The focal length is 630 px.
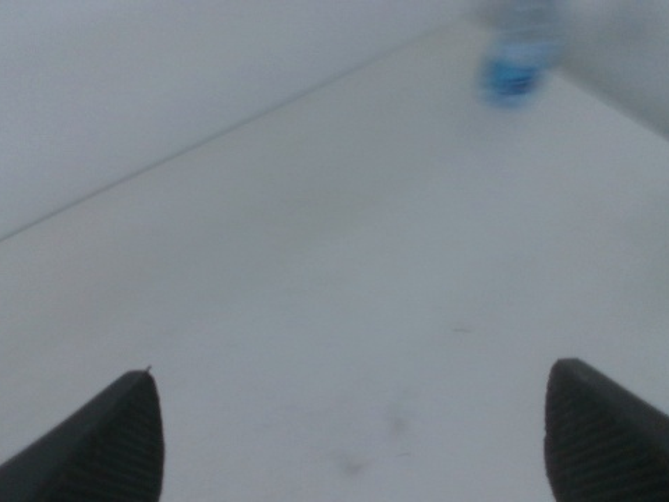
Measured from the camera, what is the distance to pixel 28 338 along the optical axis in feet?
1.777

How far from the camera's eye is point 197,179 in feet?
2.217

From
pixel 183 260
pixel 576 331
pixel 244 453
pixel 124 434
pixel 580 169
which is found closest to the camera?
pixel 124 434

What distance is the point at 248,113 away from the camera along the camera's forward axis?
0.700 m

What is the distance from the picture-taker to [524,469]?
47.1 cm

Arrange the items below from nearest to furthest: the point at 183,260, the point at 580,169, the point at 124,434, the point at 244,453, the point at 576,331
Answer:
the point at 124,434
the point at 244,453
the point at 576,331
the point at 183,260
the point at 580,169

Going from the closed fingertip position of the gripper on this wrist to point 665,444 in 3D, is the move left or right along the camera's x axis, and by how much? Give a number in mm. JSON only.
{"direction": "right", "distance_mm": 41}

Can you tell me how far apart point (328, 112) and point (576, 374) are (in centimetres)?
67.0

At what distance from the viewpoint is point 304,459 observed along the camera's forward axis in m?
0.478

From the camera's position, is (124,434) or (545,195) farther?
(545,195)

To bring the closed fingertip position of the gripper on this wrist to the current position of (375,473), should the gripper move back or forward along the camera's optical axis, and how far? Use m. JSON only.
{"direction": "forward", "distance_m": 0.351}

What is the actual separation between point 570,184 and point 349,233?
0.238 m

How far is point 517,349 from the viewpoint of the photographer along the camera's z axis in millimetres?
537

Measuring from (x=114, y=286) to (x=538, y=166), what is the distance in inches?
17.70

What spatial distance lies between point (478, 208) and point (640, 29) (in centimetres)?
37.1

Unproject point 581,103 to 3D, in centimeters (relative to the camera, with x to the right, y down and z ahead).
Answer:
(29.1, -17.3, 74.9)

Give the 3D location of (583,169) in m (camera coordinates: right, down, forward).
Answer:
(0.264, -0.087, 0.674)

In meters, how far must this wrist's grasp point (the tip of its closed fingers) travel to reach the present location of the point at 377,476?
0.376

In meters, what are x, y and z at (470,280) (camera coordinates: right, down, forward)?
(0.126, 0.028, 0.585)

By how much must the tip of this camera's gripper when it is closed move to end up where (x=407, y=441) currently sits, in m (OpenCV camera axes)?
(0.053, 0.115, 0.367)

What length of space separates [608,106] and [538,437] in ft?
1.436

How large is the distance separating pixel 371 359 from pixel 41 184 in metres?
0.336

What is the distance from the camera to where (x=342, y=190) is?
66.6 centimetres

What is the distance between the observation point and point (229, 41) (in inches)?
24.40

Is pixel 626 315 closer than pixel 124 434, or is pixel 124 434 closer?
pixel 124 434

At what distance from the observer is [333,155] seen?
2.299 feet
